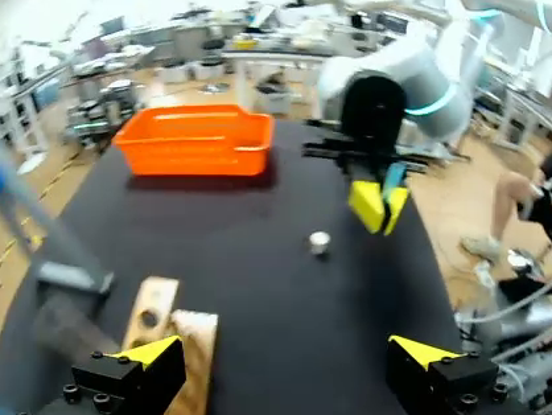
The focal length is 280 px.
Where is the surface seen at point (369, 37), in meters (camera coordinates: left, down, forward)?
(-1.441, -2.763, 3.726)

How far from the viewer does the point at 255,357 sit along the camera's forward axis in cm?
28.2

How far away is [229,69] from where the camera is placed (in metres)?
3.440

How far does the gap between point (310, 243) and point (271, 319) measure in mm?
133

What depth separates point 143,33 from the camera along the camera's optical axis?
3.986m

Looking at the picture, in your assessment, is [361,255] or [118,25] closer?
[361,255]

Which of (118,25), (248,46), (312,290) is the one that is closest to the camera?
(312,290)

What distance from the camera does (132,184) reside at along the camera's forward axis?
0.500 metres

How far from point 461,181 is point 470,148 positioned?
860 mm

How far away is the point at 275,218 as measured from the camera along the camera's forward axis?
443mm

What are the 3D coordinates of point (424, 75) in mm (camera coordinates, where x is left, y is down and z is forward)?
(-207, -193, 328)

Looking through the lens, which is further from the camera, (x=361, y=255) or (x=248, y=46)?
(x=248, y=46)

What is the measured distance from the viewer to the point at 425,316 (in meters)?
0.317

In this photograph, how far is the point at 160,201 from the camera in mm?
465

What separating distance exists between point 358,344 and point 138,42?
18.647 ft

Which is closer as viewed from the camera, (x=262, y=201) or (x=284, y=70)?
(x=262, y=201)

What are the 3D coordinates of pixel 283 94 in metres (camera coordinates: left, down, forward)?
(-0.059, -0.994, 2.325)

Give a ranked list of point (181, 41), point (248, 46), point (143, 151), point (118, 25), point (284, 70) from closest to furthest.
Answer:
point (143, 151) < point (248, 46) < point (284, 70) < point (181, 41) < point (118, 25)

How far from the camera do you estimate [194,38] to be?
3.210 meters

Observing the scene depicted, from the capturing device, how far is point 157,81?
3.387 metres

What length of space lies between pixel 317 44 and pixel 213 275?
1650mm

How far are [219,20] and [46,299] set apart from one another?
163.99 inches

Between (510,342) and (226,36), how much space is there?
13.670 ft
